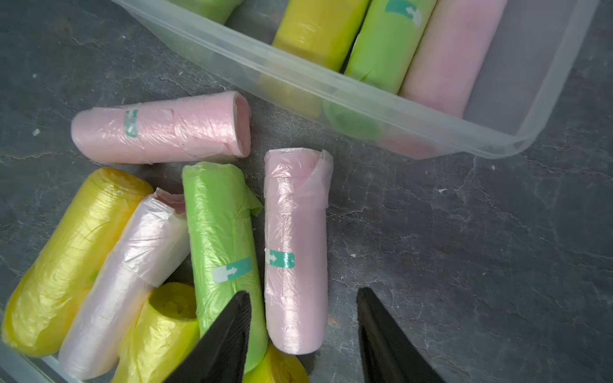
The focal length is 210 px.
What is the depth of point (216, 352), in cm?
6.5
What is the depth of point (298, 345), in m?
0.153
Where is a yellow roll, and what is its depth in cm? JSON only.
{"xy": [48, 297], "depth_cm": 16.3}
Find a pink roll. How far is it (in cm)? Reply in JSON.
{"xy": [196, 128], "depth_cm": 16.5}
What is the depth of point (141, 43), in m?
0.228
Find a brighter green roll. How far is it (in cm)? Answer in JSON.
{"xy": [222, 204], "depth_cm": 15.8}
